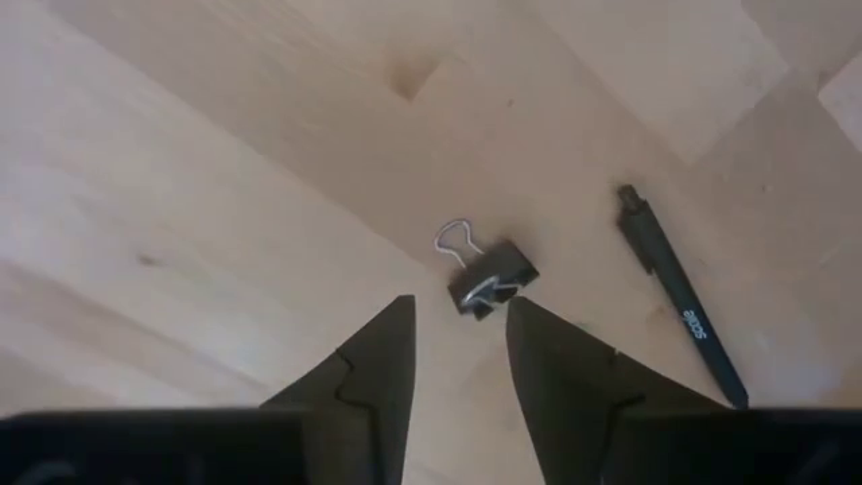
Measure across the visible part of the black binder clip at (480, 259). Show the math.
True size ≈ 2.9 cm
Edge pixels: (449, 285), (504, 240)
Size in the image = √((504 − 449)² + (285 − 240)²) = 71 px
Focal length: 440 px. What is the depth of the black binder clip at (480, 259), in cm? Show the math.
Depth = focal length × true size / size in the image = 440 × 2.9 / 71 = 18.0 cm
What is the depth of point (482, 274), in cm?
17.5
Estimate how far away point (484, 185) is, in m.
0.163
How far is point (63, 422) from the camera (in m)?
0.034
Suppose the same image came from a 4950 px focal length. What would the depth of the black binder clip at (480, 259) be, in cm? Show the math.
Depth = focal length × true size / size in the image = 4950 × 2.9 / 71 = 202.2 cm
